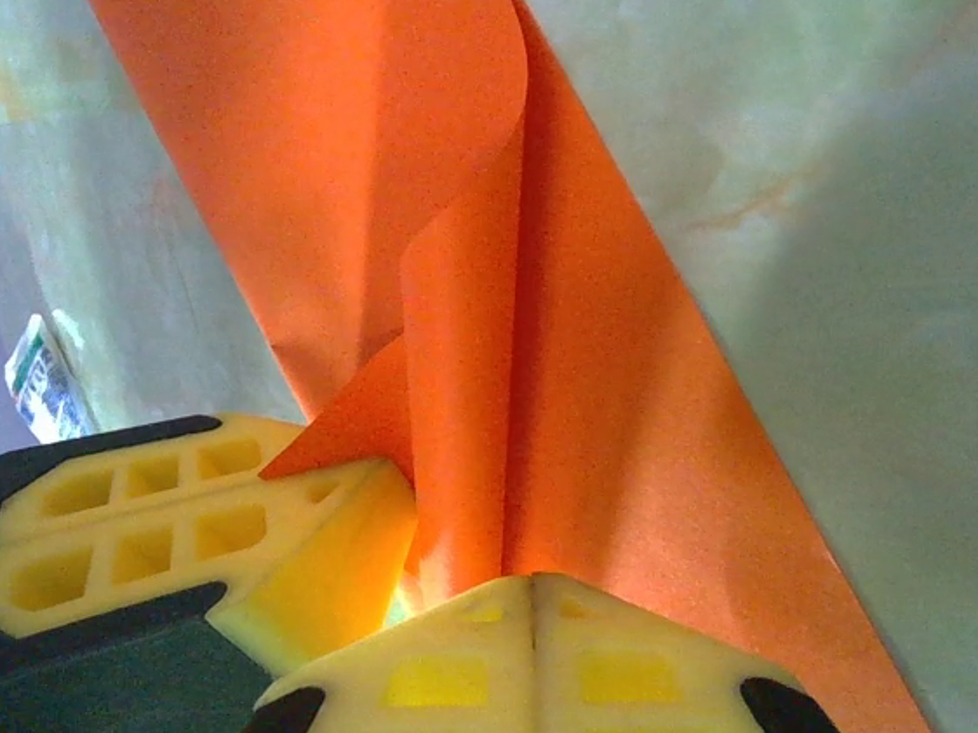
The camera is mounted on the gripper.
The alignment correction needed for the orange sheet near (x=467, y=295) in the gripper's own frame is 1 cm left and 4 cm up.
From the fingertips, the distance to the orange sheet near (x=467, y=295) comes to 4 cm.
